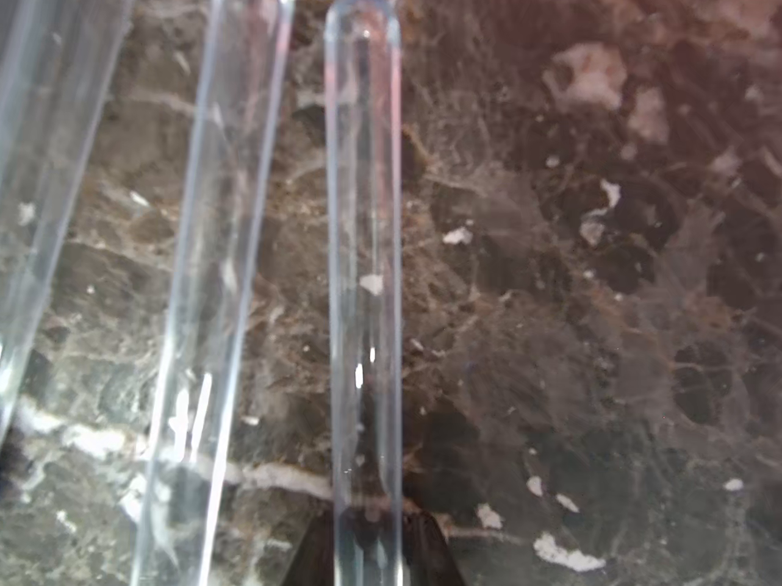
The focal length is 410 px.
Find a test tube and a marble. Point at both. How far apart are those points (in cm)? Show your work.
Test tube: at (363, 43), depth ~ 8.0 cm
Marble: at (681, 99), depth ~ 8.5 cm
Gap in the image plane ~ 6.6 cm
Depth gap = 8.5 - 8.0 = 0.5 cm
Total distance = sqrt(gap in the image plane**2 + depth gap**2) = sqrt(6.6**2 + 0.5**2) = 6.6 cm
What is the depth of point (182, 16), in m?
0.078
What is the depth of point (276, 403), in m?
0.091
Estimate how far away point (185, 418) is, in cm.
9.0
